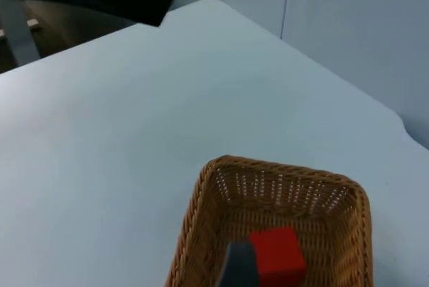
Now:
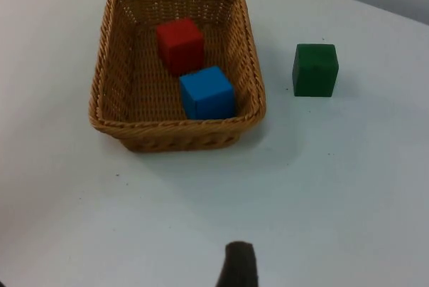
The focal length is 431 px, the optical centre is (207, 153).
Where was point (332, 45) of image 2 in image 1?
out of view
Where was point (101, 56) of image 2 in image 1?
[174, 274]
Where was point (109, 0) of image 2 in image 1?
[202, 176]
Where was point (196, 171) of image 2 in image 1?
out of view
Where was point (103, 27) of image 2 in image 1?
[186, 222]
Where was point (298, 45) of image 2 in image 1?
out of view
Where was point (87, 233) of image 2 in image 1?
out of view
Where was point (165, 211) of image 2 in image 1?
out of view
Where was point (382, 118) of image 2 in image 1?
out of view
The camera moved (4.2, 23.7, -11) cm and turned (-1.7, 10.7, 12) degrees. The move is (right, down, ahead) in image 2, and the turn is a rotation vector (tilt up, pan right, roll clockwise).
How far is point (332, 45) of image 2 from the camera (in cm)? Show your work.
In image 1: out of view, so can't triangulate
Depth by eye: about 56.8 cm
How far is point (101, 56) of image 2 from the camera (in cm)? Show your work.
In image 1: (174, 274)
Lens distortion: small
Without the rotation = (174, 274) rotated by (1.7, -10.7, -12) degrees = (118, 276)
Parallax in y = 276 - 56 = 220 px
Pixels from centre = 276 - 153 = 123 px
Depth = (focal length * move down - pixels from centre * move ahead) / parallax = (431 * 23.7 - 123 * (-11)) / 220 = (10214.7 - (-1353)) / 220 = 11567.7 / 220 = 52.6 cm
